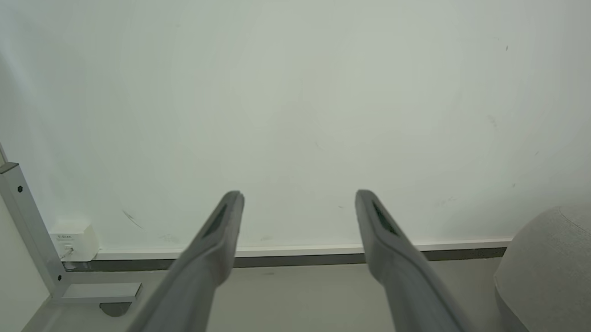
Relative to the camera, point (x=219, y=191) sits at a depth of 68 centimetres.
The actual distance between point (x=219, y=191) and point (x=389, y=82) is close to 47 centimetres.
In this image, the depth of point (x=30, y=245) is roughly 52 centimetres.
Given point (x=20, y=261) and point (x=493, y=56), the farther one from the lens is point (x=493, y=56).
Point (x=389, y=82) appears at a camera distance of 61 centimetres.
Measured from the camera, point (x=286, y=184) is 69 centimetres away.
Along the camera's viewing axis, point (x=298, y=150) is 66 centimetres out.
